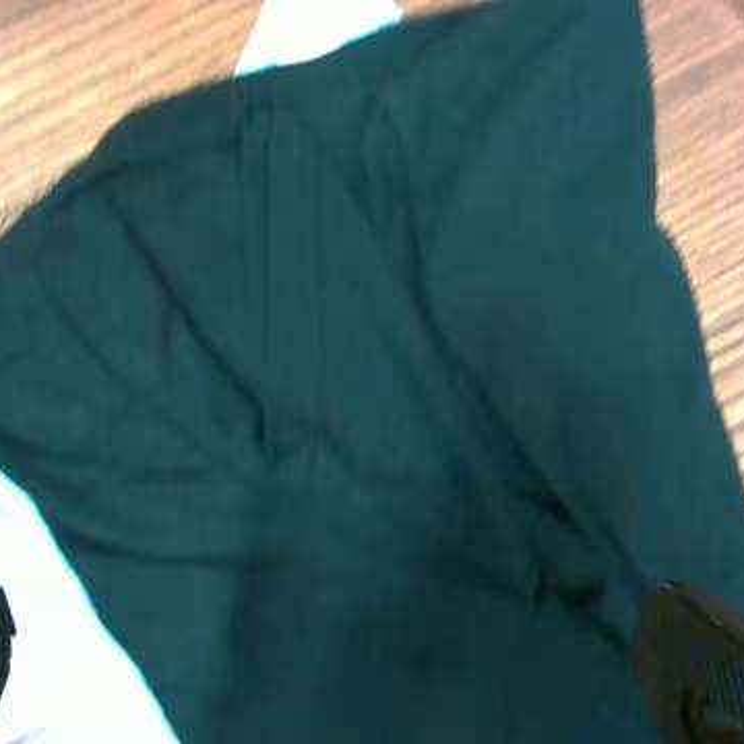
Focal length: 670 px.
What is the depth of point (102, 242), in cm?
24.0
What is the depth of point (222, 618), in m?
0.215
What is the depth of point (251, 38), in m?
0.270
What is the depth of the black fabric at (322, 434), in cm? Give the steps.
Actual size ~ 23.1 cm
Edge pixels: (40, 509), (698, 336)
Size in the image = sqrt((698 - 40)**2 + (509 - 336)**2) = 680 px
Depth = focal length * actual size / size in the image = 670 * 23.1 / 680 = 22.8 cm
